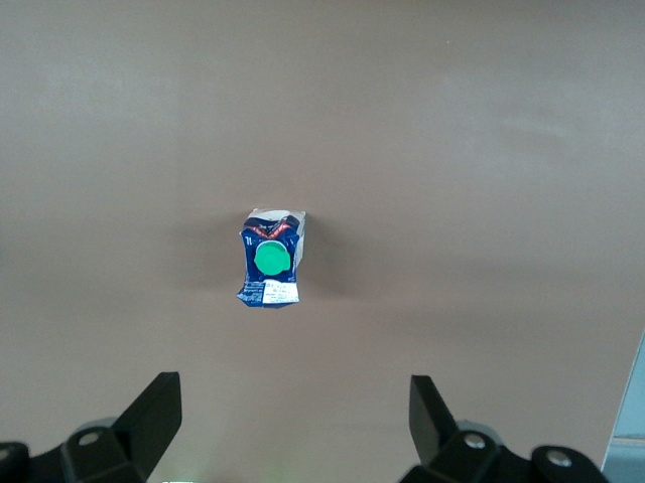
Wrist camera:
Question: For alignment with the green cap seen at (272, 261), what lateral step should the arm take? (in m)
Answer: Should be 0.038 metres left.

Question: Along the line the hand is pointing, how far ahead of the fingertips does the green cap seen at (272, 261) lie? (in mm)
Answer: Around 221 millimetres forward.

